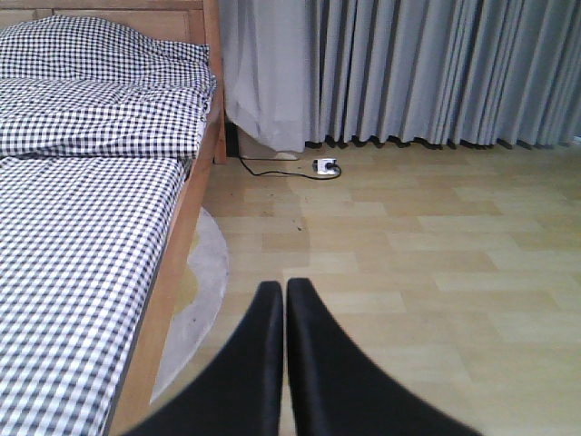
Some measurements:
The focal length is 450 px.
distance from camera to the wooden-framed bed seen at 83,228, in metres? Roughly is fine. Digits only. 0.9
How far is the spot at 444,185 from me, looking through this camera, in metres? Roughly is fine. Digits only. 2.1
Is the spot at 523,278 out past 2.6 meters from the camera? No
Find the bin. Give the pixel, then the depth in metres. Bin not found
